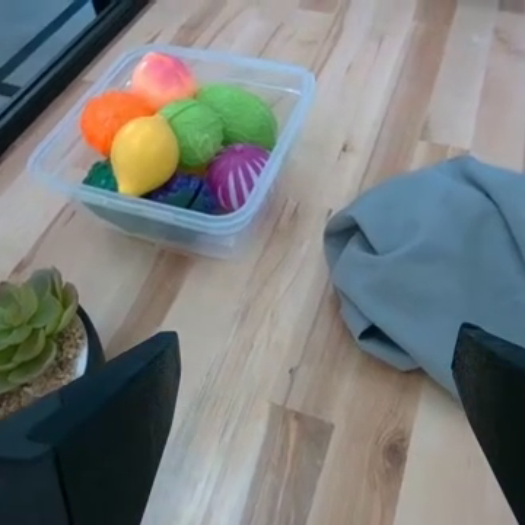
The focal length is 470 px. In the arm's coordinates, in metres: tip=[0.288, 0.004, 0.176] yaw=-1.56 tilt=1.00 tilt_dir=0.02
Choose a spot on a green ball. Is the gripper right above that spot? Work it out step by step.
Green ball: pixel (251, 124)
Going straight down, the gripper lands at: (294, 508)
Gap right in the picture ~ -0.026 m
Gap up in the picture ~ 0.259 m
Picture right, in the arm's axes = (cos(yaw), sin(yaw)) = (cos(-1.56), sin(-1.56)) = (0.011, -1.000)
Picture up, in the arm's axes = (-sin(yaw), cos(yaw)) = (1.000, 0.011)
Move = gap right * picture right + gap up * picture up = -0.026 * (0.011, -1.000) + 0.259 * (1.000, 0.011) = (0.259, 0.029) m
New position = tip + move = (0.288, 0.004) + (0.259, 0.029) = (0.547, 0.033) m
Distance to move = sqrt(0.259**2 + 0.029**2) = 0.261 m
Lined up (within 0.02 m)? 0.261 >= 0.02, so no
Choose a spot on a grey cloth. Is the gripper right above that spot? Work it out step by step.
Grey cloth: pixel (474, 245)
Going straight down, the gripper lands at: (294, 508)
Gap right in the picture ~ 0.114 m
Gap up in the picture ~ 0.137 m
Picture right, in the arm's axes = (cos(yaw), sin(yaw)) = (cos(-1.56), sin(-1.56)) = (0.011, -1.000)
Picture up, in the arm's axes = (-sin(yaw), cos(yaw)) = (1.000, 0.011)
Move = gap right * picture right + gap up * picture up = 0.114 * (0.011, -1.000) + 0.137 * (1.000, 0.011) = (0.138, -0.112) m
New position = tip + move = (0.288, 0.004) + (0.138, -0.112) = (0.426, -0.108) m
Distance to move = sqrt(0.138**2 + (-0.112)**2) = 0.178 m
Lined up (within 0.02 m)? 0.178 >= 0.02, so no
